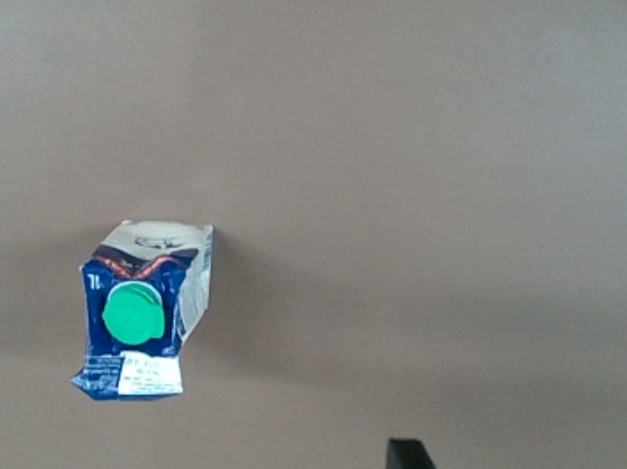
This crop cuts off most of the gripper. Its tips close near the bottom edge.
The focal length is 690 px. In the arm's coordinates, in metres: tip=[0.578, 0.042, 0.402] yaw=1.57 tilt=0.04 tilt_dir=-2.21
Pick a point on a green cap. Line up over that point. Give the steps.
Green cap: at (135, 317)
Going straight down, the gripper lands at: (236, 235)
Gap right in the image ≈ -0.050 m
Gap up in the image ≈ -0.020 m
Image right, in the arm's axes = (cos(yaw), sin(yaw)) = (cos(1.57), sin(1.57)) = (0.001, 1.000)
Image up, in the arm's axes = (-sin(yaw), cos(yaw)) = (-1.000, 0.001)
Move = gap right * image right + gap up * image up = -0.050 * (0.001, 1.000) + (-0.020) * (-1.000, 0.001) = (0.020, -0.050) m
Target = tip + move = (0.578, 0.042) + (0.020, -0.050) = (0.598, -0.008) m
Distance to move = sqrt(0.020^2 + (-0.050)^2) = 0.054 m
Lined up already (within 0.02 m)? 0.054 >= 0.02, so no
